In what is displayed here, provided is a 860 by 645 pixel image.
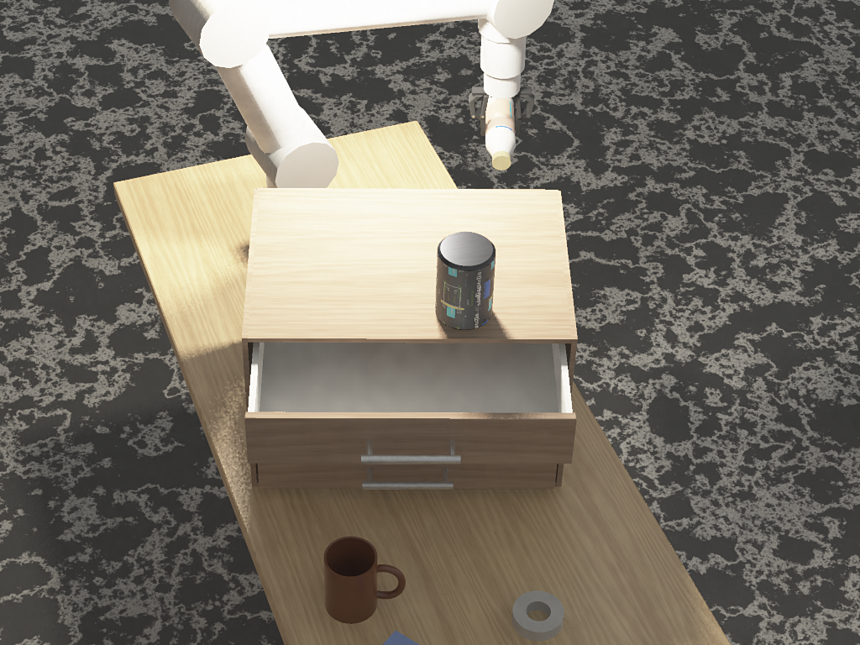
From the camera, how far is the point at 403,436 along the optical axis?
2.19 meters

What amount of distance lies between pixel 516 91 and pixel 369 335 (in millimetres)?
695

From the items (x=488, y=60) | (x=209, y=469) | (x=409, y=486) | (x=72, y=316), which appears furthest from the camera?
(x=72, y=316)

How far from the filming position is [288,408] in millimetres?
2283

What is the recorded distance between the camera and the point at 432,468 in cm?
240.6

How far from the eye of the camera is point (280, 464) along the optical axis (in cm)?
239.6

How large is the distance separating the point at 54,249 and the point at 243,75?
1401mm

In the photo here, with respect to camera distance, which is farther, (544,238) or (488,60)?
(488,60)

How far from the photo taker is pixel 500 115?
287.2 centimetres

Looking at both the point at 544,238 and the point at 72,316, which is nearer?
the point at 544,238

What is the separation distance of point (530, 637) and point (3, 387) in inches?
62.16

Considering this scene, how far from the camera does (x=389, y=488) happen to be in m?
2.38

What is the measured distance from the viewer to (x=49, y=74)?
424.3 centimetres

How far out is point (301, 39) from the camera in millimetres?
4372

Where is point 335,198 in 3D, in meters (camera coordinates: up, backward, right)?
(0.172, -2.455, -0.131)

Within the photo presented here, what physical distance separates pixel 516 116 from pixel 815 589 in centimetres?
102.7

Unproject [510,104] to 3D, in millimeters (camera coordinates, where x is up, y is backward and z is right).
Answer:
(358, -2904, 132)
